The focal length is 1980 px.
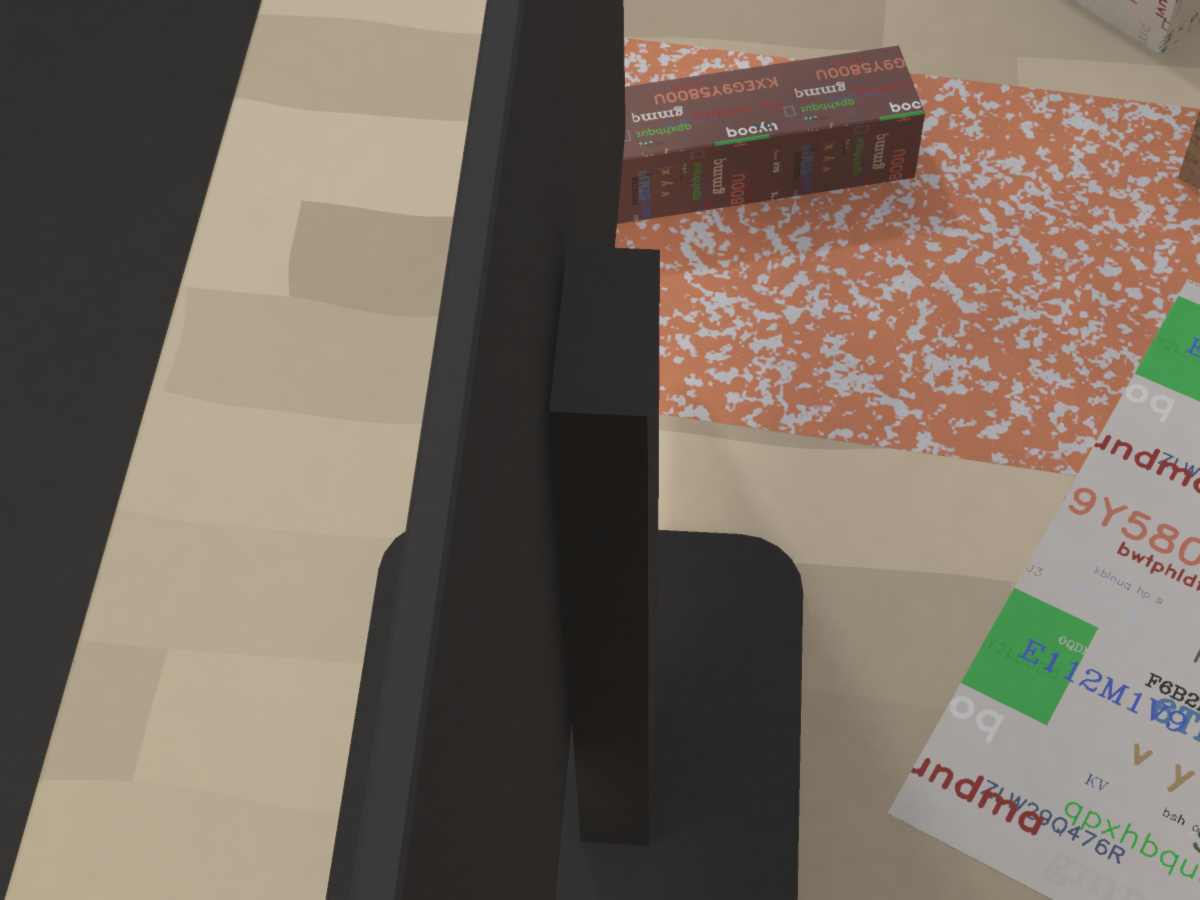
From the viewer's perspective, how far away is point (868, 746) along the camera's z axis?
754 millimetres

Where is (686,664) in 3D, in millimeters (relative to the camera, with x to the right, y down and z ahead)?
(33, 83, 764)

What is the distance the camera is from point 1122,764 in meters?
0.747

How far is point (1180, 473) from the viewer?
82.1 cm

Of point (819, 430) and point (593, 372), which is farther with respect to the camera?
point (819, 430)

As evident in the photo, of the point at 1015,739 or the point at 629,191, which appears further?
the point at 629,191

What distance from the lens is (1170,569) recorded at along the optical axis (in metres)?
0.795

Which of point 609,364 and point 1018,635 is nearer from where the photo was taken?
point 609,364

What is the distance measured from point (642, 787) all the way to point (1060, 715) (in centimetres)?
18.0

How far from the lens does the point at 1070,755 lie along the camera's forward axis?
2.459 ft

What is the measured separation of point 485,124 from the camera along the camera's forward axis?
391 millimetres

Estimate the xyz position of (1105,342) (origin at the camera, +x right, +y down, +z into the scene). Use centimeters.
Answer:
(22.0, -4.7, 86.0)

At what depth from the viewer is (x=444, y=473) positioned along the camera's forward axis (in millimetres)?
344

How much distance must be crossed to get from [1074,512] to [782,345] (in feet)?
0.475

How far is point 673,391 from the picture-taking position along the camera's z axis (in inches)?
33.48

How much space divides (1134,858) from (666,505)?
0.755 ft

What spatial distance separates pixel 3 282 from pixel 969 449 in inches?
49.73
